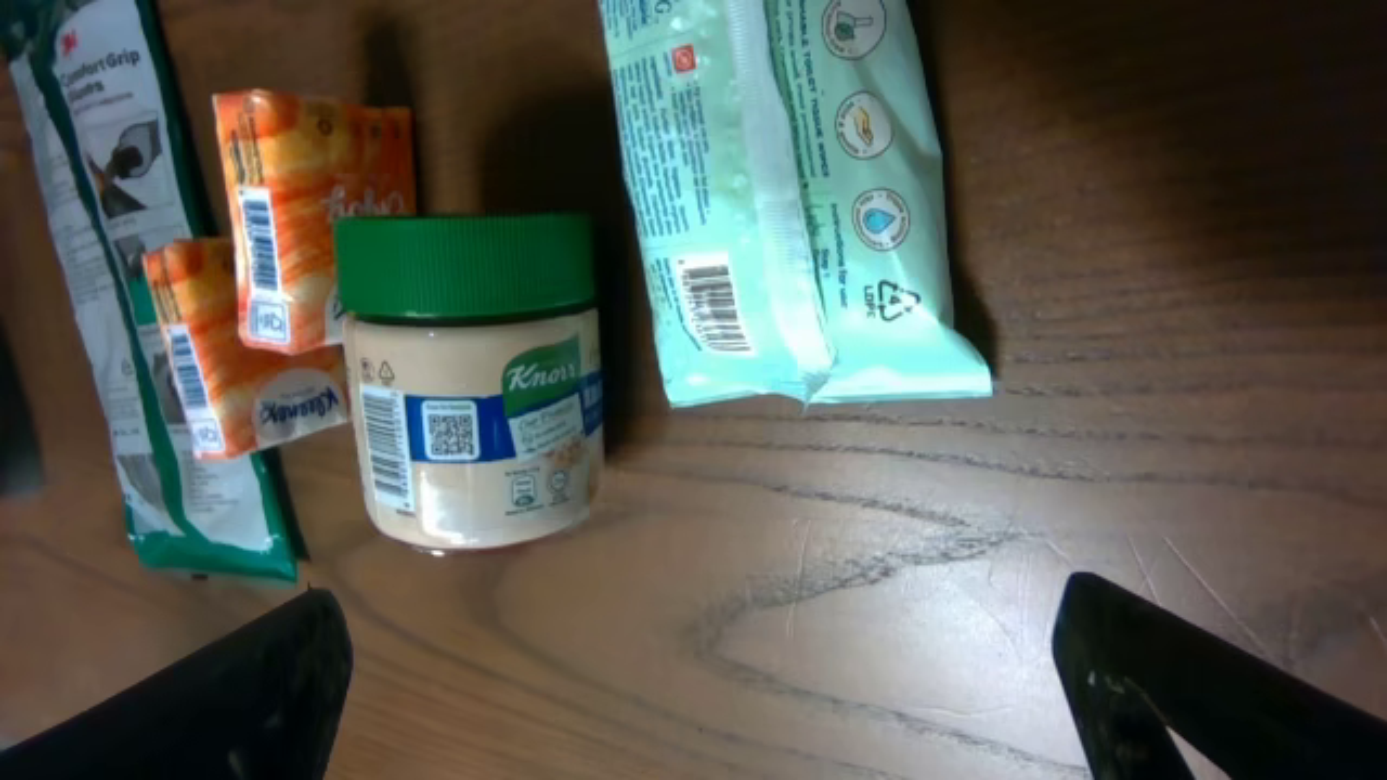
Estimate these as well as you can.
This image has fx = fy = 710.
breadth of the green-lidded jar @ (469, 291) (inches) = 2.4
true distance the green-lidded jar @ (469, 291) to the green package @ (83, 46) (inches) = 10.9
closer one (the green-lidded jar @ (469, 291), the green package @ (83, 46)) = green-lidded jar
depth at the teal pack @ (783, 161) (inches) = 5.9
